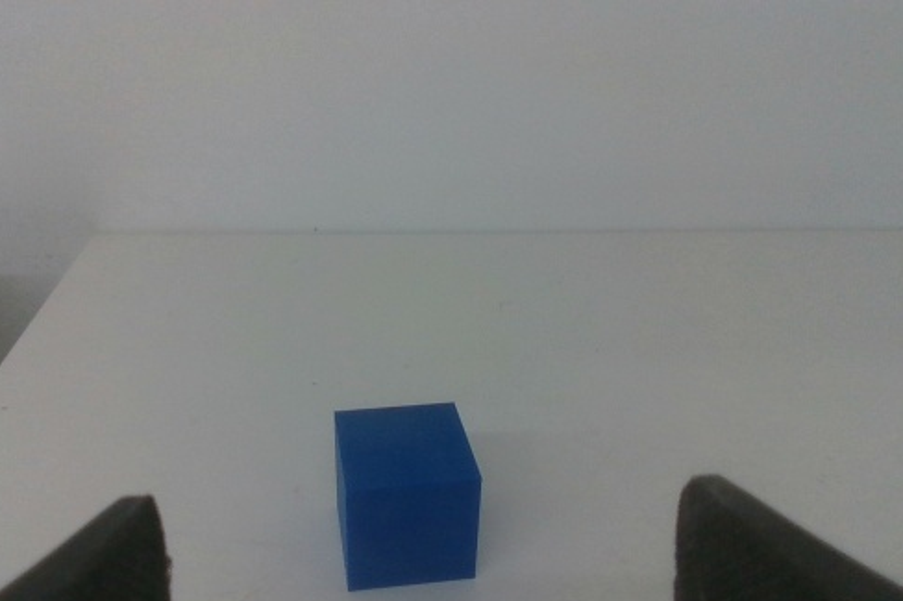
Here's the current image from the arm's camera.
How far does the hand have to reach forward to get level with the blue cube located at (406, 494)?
6.5 inches

